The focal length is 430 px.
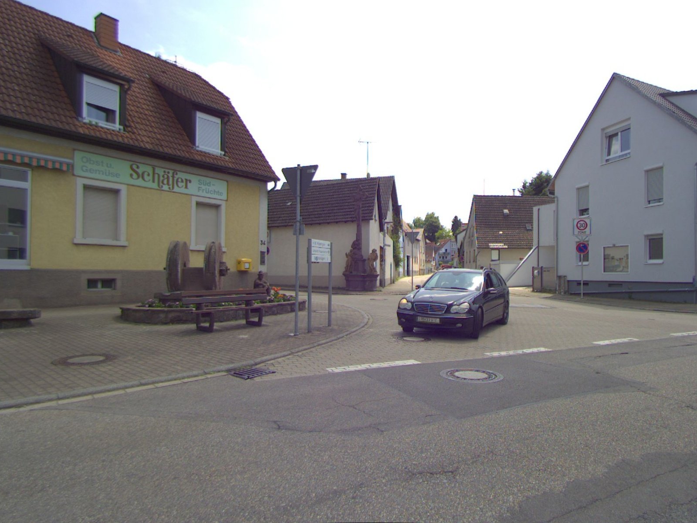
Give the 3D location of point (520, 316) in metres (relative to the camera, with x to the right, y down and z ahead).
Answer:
(4.91, 1.51, 11.92)

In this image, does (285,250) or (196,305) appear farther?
(285,250)

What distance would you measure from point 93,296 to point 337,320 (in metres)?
7.85

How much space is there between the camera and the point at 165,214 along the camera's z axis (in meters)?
14.8

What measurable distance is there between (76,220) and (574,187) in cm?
2410

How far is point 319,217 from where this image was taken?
2682 cm

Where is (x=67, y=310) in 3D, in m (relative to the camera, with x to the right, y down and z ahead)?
(-7.07, 1.19, 11.32)

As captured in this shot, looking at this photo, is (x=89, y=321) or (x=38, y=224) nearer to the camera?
(x=89, y=321)

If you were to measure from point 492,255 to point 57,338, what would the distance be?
41760 millimetres

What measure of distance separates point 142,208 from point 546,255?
3147cm

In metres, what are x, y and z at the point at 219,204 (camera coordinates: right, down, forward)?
(-4.77, -2.04, 16.33)

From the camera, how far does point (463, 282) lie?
1170cm

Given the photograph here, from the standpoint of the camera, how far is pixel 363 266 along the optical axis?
81.0ft

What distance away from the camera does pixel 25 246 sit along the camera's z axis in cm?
1198

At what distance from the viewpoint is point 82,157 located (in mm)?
12954

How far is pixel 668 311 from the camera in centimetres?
1382

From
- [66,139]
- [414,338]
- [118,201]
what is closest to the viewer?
[414,338]

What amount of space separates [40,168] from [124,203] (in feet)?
7.36

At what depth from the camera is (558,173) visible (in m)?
25.4

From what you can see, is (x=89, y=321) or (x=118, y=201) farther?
(x=118, y=201)

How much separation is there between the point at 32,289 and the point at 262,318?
655cm

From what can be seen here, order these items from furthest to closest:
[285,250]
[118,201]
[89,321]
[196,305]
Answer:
[285,250] → [118,201] → [89,321] → [196,305]

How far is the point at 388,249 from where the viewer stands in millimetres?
39708
